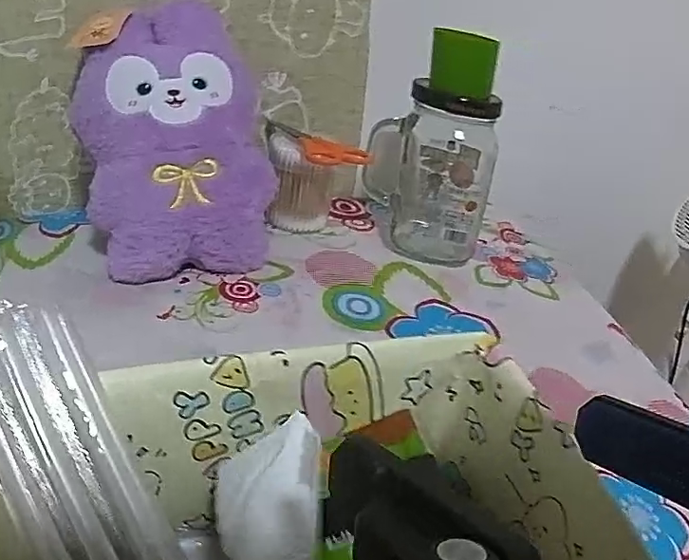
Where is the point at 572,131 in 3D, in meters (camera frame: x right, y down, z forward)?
(0.274, -0.180, 0.639)

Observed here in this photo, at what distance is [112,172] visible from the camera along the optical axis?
0.38 m

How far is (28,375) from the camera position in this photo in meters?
0.14

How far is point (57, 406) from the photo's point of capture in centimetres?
14.3

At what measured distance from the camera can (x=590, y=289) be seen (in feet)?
2.57

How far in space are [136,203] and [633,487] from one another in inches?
14.24

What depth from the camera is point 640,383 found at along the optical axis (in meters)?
0.39

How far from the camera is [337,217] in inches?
20.96

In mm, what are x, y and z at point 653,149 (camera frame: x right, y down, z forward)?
(422, -188, 696)

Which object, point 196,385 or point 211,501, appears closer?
point 196,385

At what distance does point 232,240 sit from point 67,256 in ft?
0.44

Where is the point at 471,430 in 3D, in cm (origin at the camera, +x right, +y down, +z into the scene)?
(5.2, 5.7, 22.2)

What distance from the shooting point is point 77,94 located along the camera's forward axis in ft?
1.26

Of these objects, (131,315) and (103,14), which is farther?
(103,14)

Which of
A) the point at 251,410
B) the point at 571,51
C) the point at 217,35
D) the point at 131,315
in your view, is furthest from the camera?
the point at 571,51

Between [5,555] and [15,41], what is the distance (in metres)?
0.42

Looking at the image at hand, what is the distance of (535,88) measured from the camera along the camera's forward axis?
0.59 m

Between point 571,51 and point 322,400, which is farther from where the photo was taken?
point 571,51

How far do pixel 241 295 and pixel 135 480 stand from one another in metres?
0.25

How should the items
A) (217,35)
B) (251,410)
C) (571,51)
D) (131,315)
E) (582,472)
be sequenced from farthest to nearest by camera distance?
(571,51)
(217,35)
(131,315)
(251,410)
(582,472)

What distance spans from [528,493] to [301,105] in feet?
1.36

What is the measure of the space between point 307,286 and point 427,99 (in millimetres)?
169

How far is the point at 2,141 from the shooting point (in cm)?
43.1
